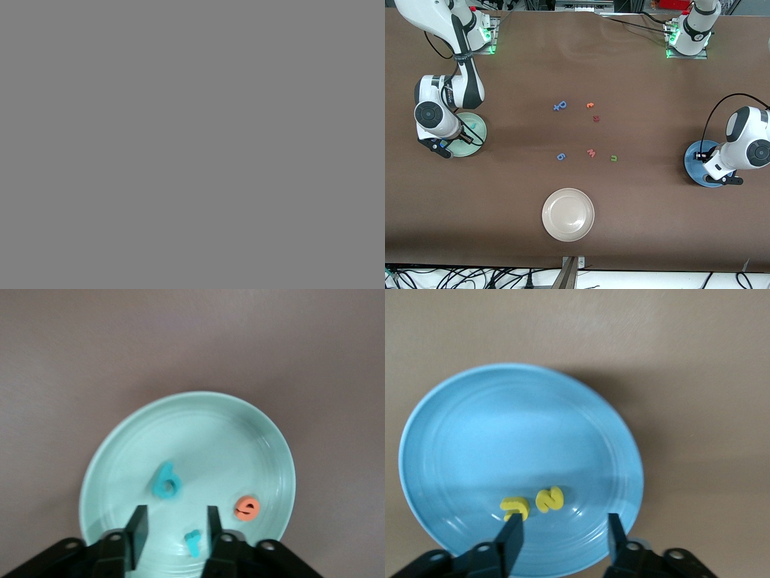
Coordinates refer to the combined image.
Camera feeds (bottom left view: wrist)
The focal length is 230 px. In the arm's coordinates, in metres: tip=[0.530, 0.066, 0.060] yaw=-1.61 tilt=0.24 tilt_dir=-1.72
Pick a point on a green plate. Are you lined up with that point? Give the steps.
Green plate: pixel (198, 434)
Going straight down, the gripper lands at: (167, 490)
Gap right in the image ~ 0.031 m
Gap up in the image ~ 0.051 m
Image right, in the arm's axes = (cos(yaw), sin(yaw)) = (cos(-1.61), sin(-1.61)) = (-0.039, -0.999)
Image up, in the arm's axes = (-sin(yaw), cos(yaw)) = (0.999, -0.039)
Move = gap right * image right + gap up * image up = 0.031 * (-0.039, -0.999) + 0.051 * (0.999, -0.039) = (0.050, -0.033) m
New position = tip + move = (0.530, 0.066) + (0.050, -0.033) = (0.580, 0.033) m
Distance to move = sqrt(0.050**2 + (-0.033)**2) = 0.060 m
Lined up (within 0.02 m)? 0.060 >= 0.02, so no
